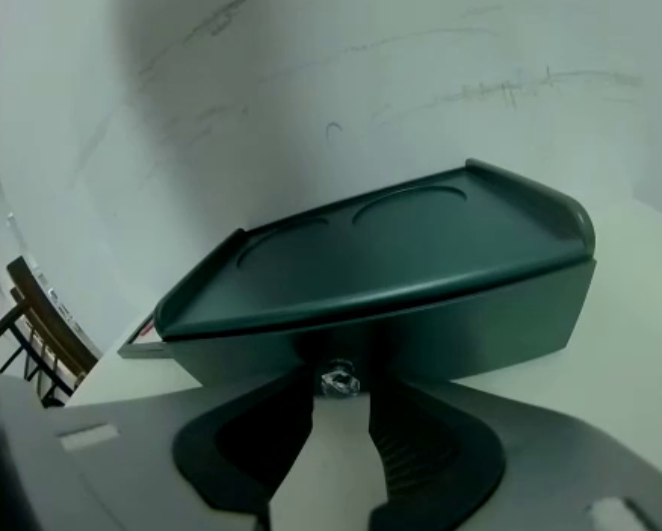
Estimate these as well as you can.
- camera depth of point (x=224, y=132): 19.4 centimetres
- far object point (x=448, y=123) vs point (x=287, y=339): point (x=448, y=123)
- depth at point (x=517, y=117): 14.2 centimetres
